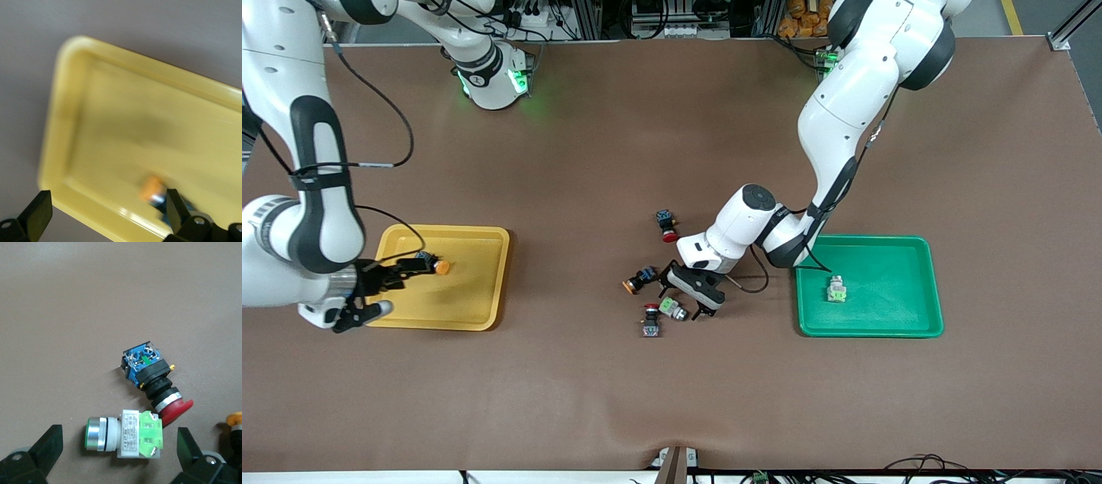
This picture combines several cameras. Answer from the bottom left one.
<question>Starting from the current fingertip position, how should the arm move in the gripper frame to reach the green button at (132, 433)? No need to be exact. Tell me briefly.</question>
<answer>That's 1 centimetre right, 1 centimetre up and 1 centimetre back.</answer>
